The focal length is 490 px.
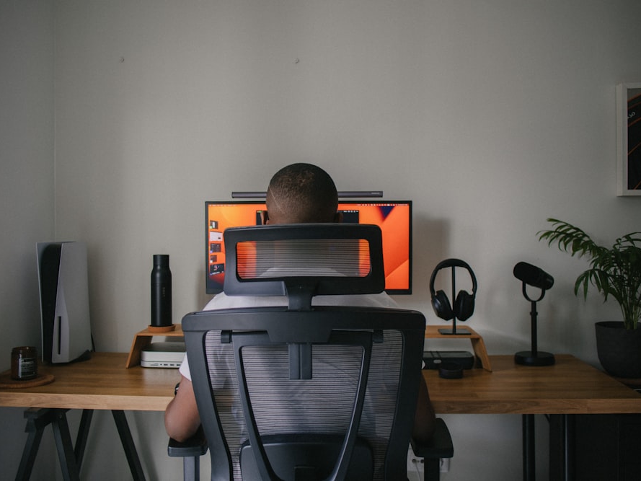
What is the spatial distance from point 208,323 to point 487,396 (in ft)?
3.50

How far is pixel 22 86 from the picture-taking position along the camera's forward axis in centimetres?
198

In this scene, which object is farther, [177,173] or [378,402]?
[177,173]

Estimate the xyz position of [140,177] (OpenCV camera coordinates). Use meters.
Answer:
(-0.82, -0.29, 2.20)

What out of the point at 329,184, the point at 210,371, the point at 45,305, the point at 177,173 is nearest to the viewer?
the point at 210,371

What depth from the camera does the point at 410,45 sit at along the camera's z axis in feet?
7.08

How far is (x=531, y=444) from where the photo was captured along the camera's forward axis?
6.51ft

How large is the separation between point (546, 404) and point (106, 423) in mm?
1852

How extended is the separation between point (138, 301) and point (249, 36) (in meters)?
1.30

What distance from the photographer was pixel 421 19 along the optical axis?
215 centimetres

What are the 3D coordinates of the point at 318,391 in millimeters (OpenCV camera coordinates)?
(-5, 297, 962)

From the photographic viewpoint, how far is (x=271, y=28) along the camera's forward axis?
7.13ft

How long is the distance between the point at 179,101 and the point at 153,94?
0.12 m

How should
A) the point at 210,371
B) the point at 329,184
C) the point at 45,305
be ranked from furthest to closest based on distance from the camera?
the point at 45,305, the point at 329,184, the point at 210,371

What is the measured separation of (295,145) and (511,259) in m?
1.07

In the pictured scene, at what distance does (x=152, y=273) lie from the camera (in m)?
1.97

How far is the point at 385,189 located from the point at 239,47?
910 millimetres

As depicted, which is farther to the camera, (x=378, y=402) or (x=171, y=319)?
(x=171, y=319)

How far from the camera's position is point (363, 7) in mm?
2163

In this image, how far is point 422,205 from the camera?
2.16 meters

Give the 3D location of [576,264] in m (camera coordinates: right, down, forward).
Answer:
(1.11, 0.10, 2.15)

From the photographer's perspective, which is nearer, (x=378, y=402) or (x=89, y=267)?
(x=378, y=402)

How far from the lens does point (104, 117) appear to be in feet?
7.23
